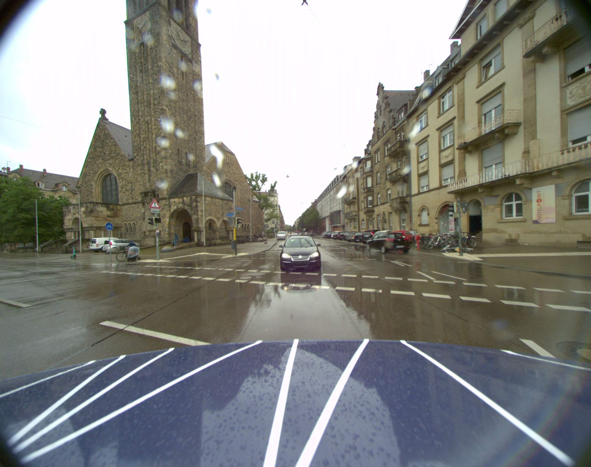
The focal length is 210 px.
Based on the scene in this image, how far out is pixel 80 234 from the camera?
3211cm

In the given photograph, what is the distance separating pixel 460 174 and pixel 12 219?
58530mm

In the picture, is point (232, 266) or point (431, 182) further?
point (431, 182)

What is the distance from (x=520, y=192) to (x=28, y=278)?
1120 inches

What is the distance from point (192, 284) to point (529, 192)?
20.0 m

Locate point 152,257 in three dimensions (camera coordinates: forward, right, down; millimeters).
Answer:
(17994, -12503, 1886)

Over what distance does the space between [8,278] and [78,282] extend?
5345 mm

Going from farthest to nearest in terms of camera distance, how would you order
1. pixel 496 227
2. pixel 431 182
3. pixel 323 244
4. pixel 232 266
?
1. pixel 323 244
2. pixel 431 182
3. pixel 496 227
4. pixel 232 266

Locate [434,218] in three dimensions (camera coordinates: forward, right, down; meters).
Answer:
(21.95, 14.61, -1.88)

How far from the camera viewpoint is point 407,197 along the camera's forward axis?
1052 inches

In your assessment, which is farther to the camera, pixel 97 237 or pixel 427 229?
pixel 97 237

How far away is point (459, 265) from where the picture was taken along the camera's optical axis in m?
9.83

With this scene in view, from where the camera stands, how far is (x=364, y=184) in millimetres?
39040

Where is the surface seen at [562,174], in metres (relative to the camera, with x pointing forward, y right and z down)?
(11.62, 14.89, -3.41)

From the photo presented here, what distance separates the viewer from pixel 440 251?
46.1ft

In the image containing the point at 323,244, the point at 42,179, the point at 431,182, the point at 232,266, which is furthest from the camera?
the point at 42,179

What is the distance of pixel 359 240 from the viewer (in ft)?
92.7

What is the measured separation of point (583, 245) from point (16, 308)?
23.1 metres

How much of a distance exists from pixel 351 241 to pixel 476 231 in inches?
632

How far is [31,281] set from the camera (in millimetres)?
9018

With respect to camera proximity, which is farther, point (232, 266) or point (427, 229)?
point (427, 229)

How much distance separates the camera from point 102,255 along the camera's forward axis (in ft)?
75.1

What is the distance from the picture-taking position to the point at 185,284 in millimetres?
7408
